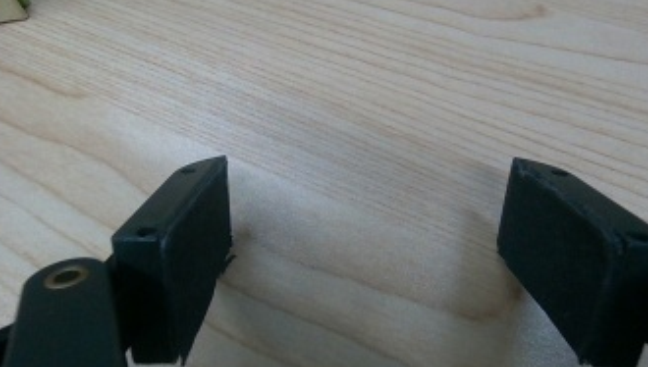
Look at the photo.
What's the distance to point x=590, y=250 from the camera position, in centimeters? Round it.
Close to 7 cm.
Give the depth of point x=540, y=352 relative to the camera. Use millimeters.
I'd say 97 mm.
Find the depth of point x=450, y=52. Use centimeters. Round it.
I'd estimate 14 cm.
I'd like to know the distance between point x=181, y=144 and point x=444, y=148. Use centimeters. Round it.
Around 7 cm.
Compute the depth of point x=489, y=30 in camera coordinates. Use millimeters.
I'd say 140 mm.
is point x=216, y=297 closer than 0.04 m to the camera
No
